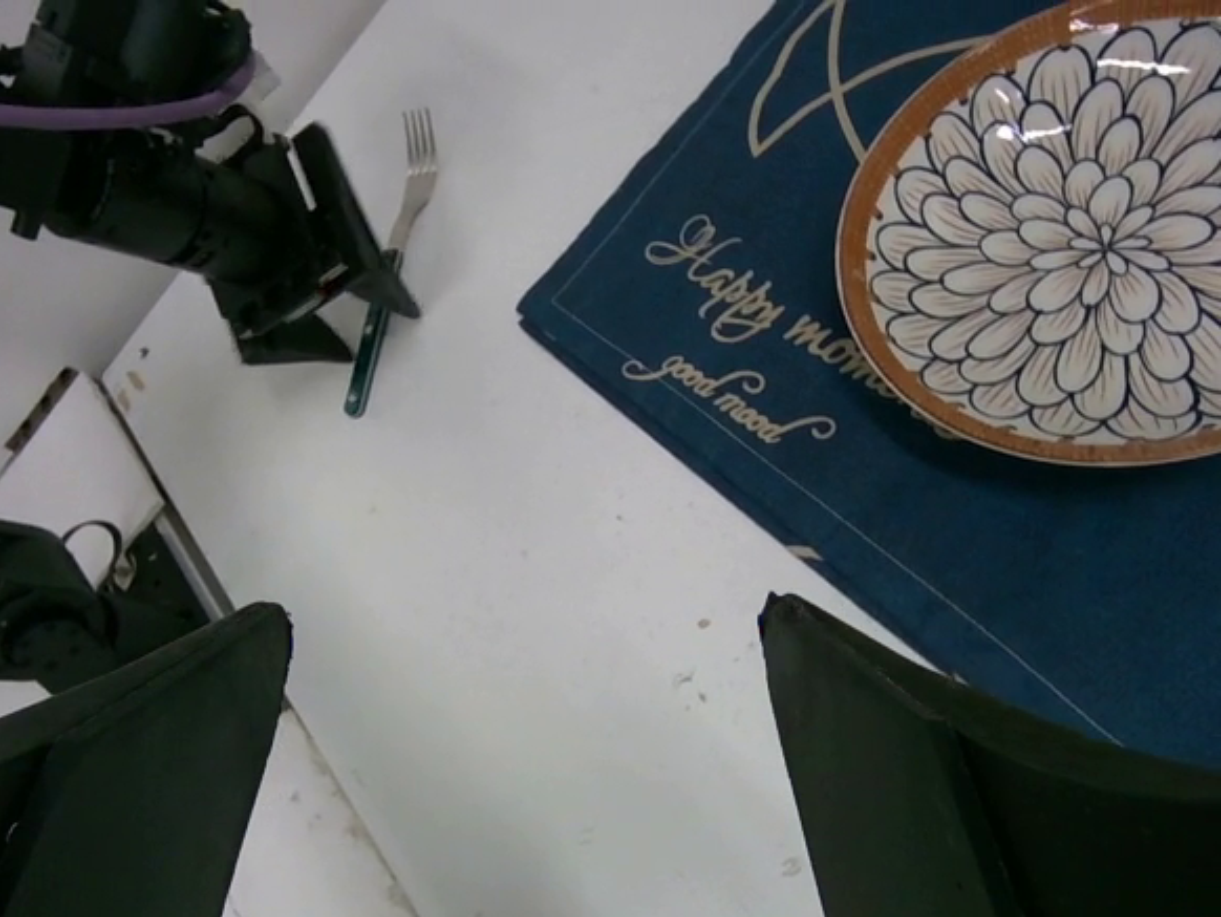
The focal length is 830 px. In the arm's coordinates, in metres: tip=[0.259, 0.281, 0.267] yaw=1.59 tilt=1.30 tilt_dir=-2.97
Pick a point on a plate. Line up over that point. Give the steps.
Plate: pixel (1033, 240)
Going straight down, the gripper lands at: (810, 747)
Gap right in the picture ≈ 0.124 m
Gap up in the picture ≈ 0.200 m
Picture right, in the arm's axes = (cos(yaw), sin(yaw)) = (cos(1.59), sin(1.59)) = (-0.019, 1.000)
Picture up, in the arm's axes = (-sin(yaw), cos(yaw)) = (-1.000, -0.019)
Move = gap right × picture right + gap up × picture up = 0.124 × (-0.019, 1.000) + 0.200 × (-1.000, -0.019) = (-0.202, 0.120) m
Target = tip + move = (0.259, 0.281) + (-0.202, 0.120) = (0.057, 0.401) m
Distance to move = √((-0.202)² + 0.120²) = 0.235 m
Lined up already (within 0.02 m)? 0.235 ≥ 0.02, so no
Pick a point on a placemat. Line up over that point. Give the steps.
Placemat: pixel (1056, 586)
Going straight down, the gripper lands at: (810, 747)
Gap right in the picture ≈ 0.102 m
Gap up in the picture ≈ 0.053 m
Picture right, in the arm's axes = (cos(yaw), sin(yaw)) = (cos(1.59), sin(1.59)) = (-0.019, 1.000)
Picture up, in the arm's axes = (-sin(yaw), cos(yaw)) = (-1.000, -0.019)
Move = gap right × picture right + gap up × picture up = 0.102 × (-0.019, 1.000) + 0.053 × (-1.000, -0.019) = (-0.055, 0.101) m
Target = tip + move = (0.259, 0.281) + (-0.055, 0.101) = (0.204, 0.382) m
Distance to move = √((-0.055)² + 0.101²) = 0.115 m
Lined up already (within 0.02 m)? 0.115 ≥ 0.02, so no
